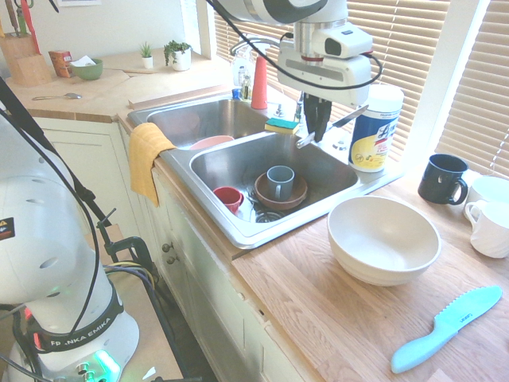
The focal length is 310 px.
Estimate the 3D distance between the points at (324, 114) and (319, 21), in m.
0.169
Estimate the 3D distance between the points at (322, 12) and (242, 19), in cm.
12.5
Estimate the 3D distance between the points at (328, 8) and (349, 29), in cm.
5.0
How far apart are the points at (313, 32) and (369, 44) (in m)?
0.090
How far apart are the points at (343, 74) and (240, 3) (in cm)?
19.1
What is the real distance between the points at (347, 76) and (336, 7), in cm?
10.4
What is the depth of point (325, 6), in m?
0.470
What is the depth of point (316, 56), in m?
0.528
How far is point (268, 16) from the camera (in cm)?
43.5
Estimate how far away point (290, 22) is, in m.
0.443
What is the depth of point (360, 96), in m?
0.513
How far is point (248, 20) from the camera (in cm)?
48.8
